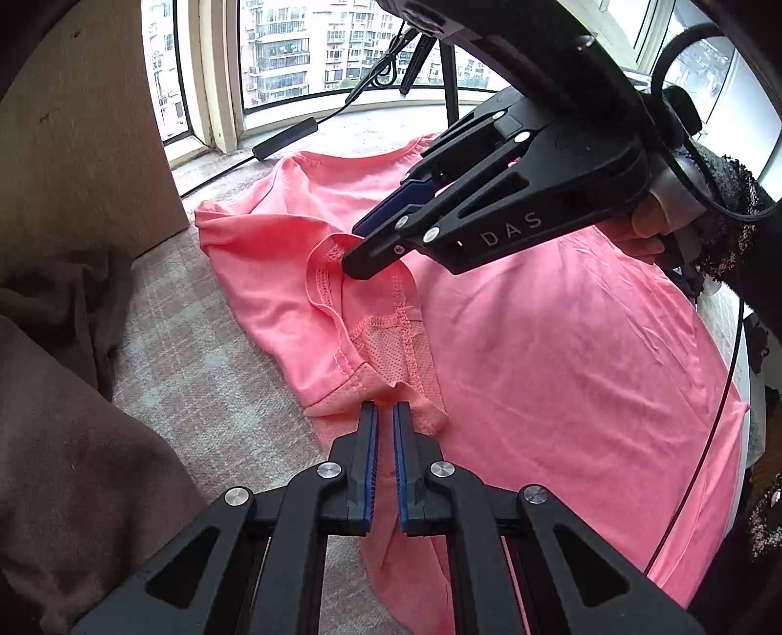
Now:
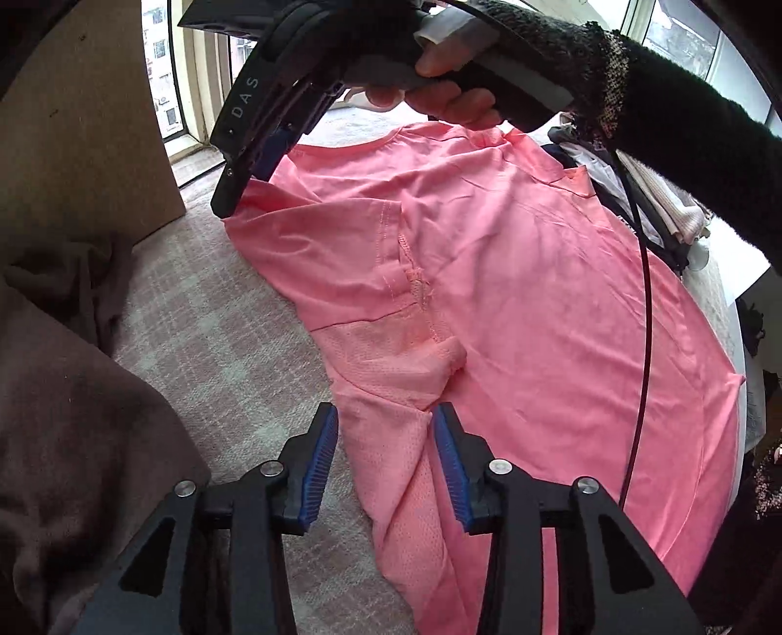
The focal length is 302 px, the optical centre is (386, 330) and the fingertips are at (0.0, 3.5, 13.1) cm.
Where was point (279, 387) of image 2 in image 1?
[295, 438]
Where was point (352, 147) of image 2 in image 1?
[369, 158]
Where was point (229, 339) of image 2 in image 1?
[239, 381]
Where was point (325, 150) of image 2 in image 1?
[340, 160]
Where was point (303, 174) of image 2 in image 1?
[317, 188]
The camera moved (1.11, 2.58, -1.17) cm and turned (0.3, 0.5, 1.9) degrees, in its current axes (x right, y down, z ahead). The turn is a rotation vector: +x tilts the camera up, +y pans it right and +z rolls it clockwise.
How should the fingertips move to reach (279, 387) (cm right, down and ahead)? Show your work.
In image 1: (295, 438)
Lens distortion: too large to triangulate
Depth by eye ≈ 15.1 cm
Right of the camera ≈ -5.6 cm
Down from the camera ≈ 3.1 cm
From the fingertips = (right, down, depth) - fingertips = (-5.6, 3.1, 15.1) - (0.0, 3.5, 13.1) = (-5.6, -0.4, 2.0) cm
Between the fingers? no
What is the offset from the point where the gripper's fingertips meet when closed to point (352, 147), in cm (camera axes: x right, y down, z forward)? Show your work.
In image 1: (369, 158)
Lens distortion: too large to triangulate
Depth by eye ≈ 26.6 cm
Right of the camera ≈ -3.4 cm
Down from the camera ≈ -18.6 cm
From the fingertips = (right, down, depth) - fingertips = (-3.4, -18.6, 26.6) - (0.0, 3.5, 13.1) = (-3.4, -22.1, 13.5) cm
Between the fingers? no
